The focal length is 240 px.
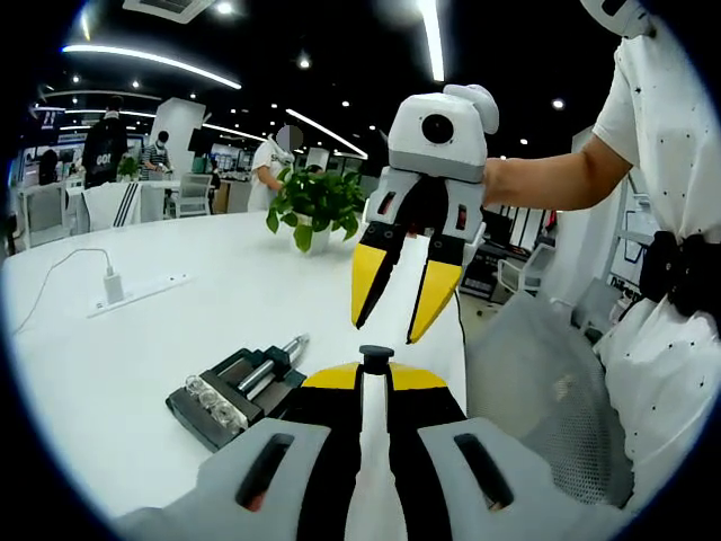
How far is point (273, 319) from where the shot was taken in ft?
1.264

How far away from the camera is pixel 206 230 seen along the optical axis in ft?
2.495

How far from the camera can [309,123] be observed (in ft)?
16.415

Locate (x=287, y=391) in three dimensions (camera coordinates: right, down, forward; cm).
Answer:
(-9.0, 14.1, 22.2)

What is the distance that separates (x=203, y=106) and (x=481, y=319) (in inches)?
264.06

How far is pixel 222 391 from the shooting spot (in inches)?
6.71

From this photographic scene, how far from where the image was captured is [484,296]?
2875mm

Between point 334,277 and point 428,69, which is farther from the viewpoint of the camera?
point 428,69

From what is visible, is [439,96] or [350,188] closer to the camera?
[439,96]

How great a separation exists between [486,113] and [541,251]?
7.730ft

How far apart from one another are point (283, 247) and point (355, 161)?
17.517 feet

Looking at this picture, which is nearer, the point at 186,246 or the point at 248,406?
the point at 248,406

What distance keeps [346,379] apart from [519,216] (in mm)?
5998

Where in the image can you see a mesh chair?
(552, 384)

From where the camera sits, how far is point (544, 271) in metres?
2.030

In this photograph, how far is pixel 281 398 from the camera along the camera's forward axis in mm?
209

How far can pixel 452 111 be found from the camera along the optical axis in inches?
5.11

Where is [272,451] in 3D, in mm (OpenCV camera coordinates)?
(-27, 52, 46)
